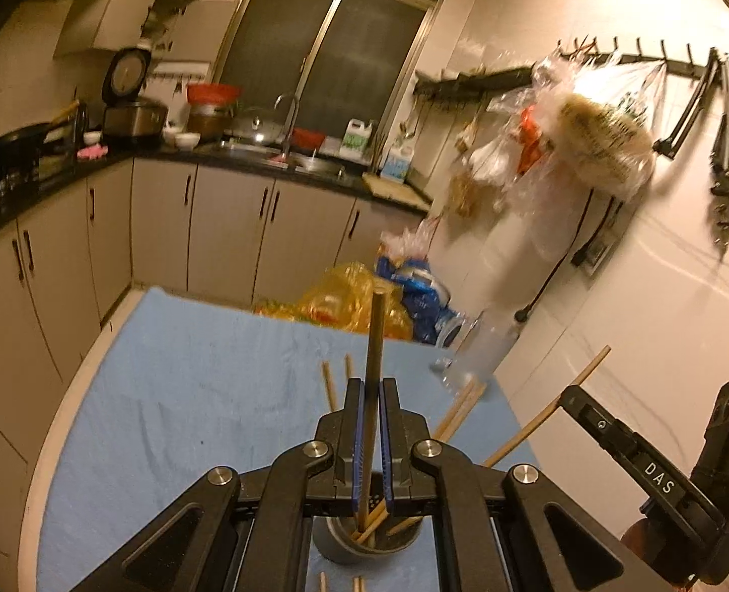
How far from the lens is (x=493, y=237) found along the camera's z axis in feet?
2.96

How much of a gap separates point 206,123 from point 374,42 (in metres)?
1.08

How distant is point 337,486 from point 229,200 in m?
1.39

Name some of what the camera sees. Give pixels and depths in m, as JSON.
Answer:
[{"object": "dark chopstick", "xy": [375, 344], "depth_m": 0.116}, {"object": "dark round holder cup", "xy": [344, 550], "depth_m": 0.207}, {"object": "blue cloth", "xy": [198, 385], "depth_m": 0.361}]

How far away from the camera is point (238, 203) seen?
1.25m

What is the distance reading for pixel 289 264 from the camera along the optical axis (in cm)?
145.3

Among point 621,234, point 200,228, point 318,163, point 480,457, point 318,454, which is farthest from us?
point 318,163

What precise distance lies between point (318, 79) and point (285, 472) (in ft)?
6.44

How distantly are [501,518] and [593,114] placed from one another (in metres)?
0.59

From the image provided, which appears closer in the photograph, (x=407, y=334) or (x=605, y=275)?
(x=605, y=275)

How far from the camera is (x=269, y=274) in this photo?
1468mm

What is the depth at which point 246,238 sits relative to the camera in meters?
1.35

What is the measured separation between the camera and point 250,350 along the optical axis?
449 mm

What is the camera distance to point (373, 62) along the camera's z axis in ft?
4.85

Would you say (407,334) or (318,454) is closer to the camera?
(318,454)

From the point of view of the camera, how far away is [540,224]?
0.59m

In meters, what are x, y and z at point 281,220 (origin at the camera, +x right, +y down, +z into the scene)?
(-0.371, -0.338, 1.328)

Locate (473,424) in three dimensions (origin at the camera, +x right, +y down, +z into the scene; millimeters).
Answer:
(184, 216, 471)
